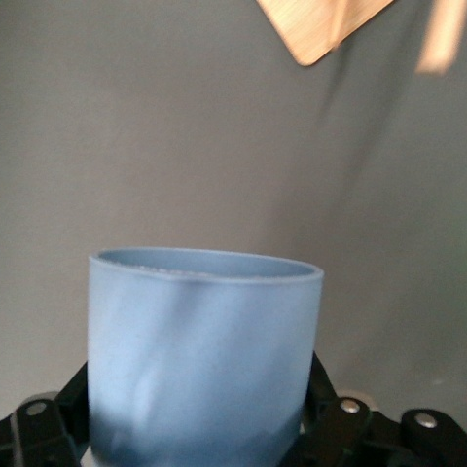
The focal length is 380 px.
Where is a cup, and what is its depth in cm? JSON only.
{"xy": [202, 335], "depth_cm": 8.9}
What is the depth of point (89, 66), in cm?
44.7
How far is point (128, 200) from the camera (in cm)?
52.9
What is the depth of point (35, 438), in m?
0.094
